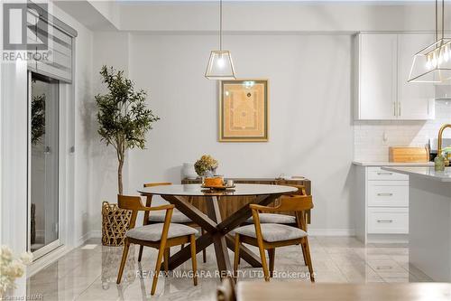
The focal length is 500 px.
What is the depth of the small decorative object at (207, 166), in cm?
445.7
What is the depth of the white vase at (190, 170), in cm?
646.1
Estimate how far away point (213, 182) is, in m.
4.375
